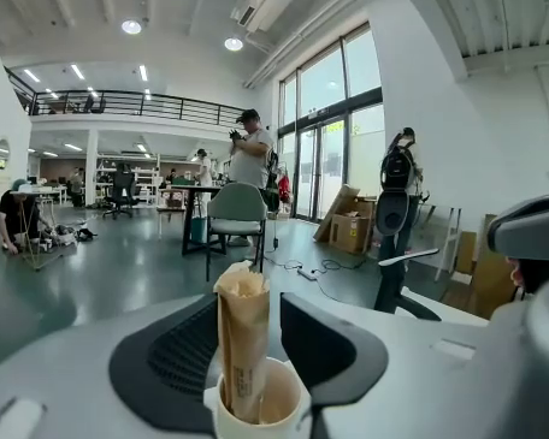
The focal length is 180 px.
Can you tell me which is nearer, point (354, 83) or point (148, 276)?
point (148, 276)

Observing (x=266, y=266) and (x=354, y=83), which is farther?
(x=354, y=83)

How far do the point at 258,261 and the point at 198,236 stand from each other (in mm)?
992

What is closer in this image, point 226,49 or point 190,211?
point 190,211

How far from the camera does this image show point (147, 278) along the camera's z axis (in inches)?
48.69

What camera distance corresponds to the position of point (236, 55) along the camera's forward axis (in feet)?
15.964

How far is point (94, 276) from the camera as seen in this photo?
3.410 feet

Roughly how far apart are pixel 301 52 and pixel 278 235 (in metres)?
4.702

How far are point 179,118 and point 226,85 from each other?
7.031ft

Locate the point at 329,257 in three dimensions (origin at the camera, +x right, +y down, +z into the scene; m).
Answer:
(0.661, 0.465, 2.168)

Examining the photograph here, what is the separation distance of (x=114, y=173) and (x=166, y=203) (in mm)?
1858

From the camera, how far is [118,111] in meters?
3.950

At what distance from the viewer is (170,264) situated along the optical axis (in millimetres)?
1560

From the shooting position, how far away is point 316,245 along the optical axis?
8.598ft

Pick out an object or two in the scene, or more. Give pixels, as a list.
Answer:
- wrapped toothbrush [243,334]
- cup [254,427]

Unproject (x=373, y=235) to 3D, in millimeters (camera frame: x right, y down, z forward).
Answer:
(1317, 218, 2310)

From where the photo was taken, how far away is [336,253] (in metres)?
2.373

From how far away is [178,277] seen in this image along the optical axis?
135.7 cm
